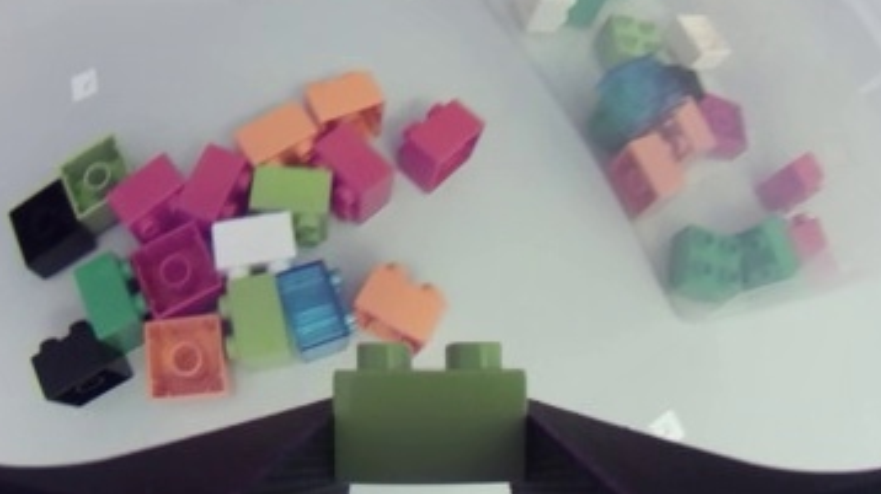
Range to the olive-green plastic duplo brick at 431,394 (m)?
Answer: Roughly 0.092 m.
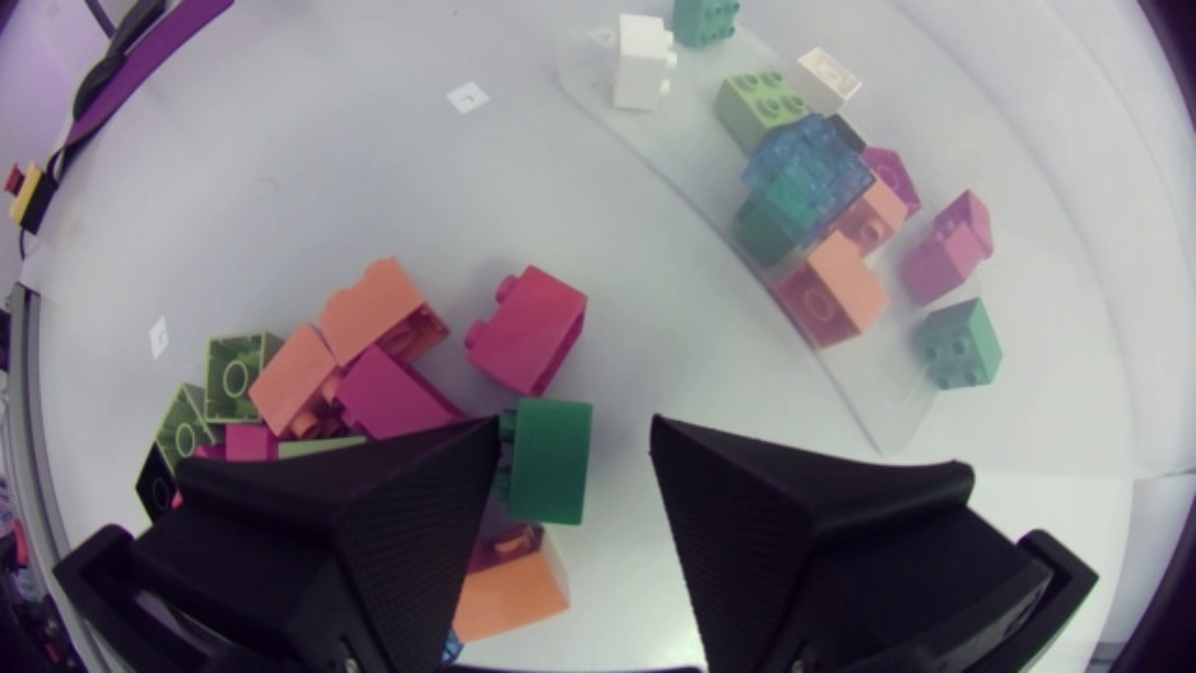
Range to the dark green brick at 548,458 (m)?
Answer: Roughly 0.103 m.
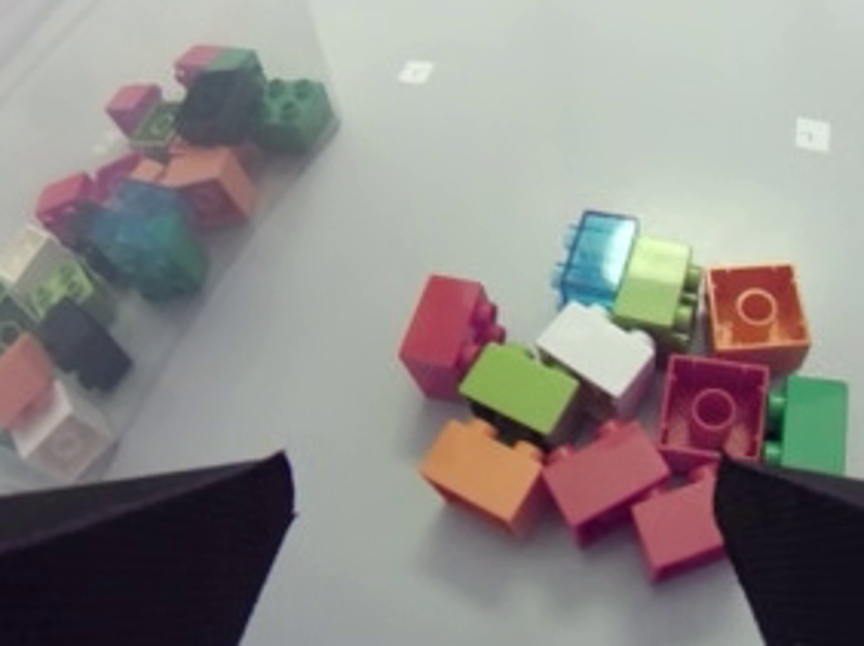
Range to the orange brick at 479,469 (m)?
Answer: Roughly 0.194 m.
